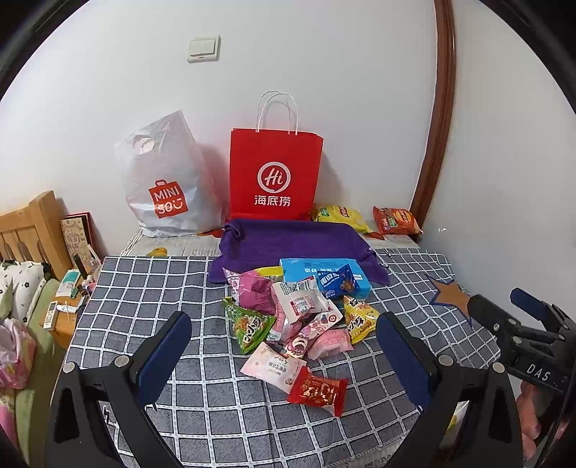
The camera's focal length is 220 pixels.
Q: Distance from camera: which is greater, the point at (120, 239) or the point at (207, 189)?
A: the point at (120, 239)
B: the point at (207, 189)
A: A
Q: The point at (274, 227) is how far from the camera?
A: 374 millimeters
B: 597 millimeters
C: 147 millimeters
D: 235 millimeters
A: B
Q: Depth-wise, the point at (226, 254) or the point at (123, 390): which comes first?
A: the point at (226, 254)
B: the point at (123, 390)
A: B
